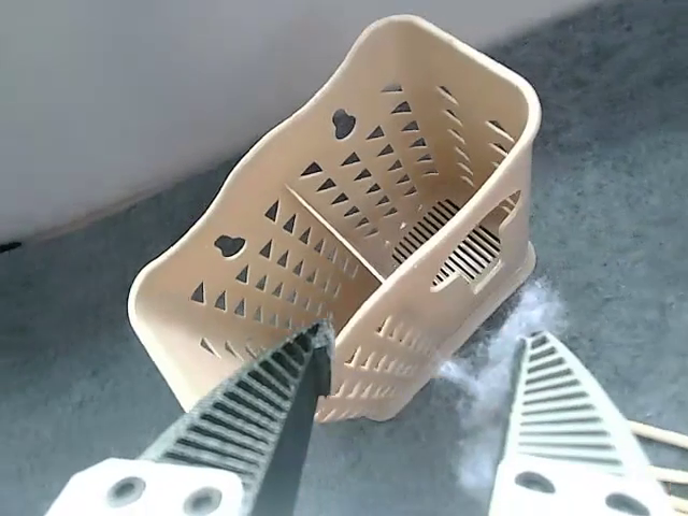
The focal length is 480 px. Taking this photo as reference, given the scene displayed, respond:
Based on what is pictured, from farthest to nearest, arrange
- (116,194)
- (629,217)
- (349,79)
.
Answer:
(116,194) → (629,217) → (349,79)

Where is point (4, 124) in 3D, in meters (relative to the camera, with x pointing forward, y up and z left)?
(0.333, 0.092, 0.232)

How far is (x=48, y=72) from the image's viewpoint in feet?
0.989

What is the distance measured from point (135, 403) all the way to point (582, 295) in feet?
1.030

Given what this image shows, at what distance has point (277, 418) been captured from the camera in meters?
0.096

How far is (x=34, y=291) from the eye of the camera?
1.434 ft

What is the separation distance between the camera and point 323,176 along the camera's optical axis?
0.781 ft

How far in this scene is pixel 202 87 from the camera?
0.334 m

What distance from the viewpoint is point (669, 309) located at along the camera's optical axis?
0.824 feet

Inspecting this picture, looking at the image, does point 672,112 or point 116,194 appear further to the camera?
point 116,194

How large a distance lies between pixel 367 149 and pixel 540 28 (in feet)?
0.571

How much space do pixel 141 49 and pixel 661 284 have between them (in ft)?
1.070

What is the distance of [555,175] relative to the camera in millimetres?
293

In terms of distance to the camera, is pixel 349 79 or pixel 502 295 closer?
pixel 349 79

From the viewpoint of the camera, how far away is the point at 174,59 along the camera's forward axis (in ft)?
1.014

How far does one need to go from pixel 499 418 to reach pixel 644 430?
6.8 centimetres

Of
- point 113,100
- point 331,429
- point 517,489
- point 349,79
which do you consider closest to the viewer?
point 517,489

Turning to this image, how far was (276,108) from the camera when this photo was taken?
14.27 inches

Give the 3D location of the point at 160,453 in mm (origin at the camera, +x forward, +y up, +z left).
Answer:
(84, -34, 31)

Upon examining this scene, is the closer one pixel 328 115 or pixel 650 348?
pixel 328 115

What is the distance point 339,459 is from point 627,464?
0.239 meters

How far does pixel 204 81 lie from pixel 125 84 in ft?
0.167

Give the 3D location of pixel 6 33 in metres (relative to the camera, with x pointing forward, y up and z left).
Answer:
(0.272, 0.127, 0.190)
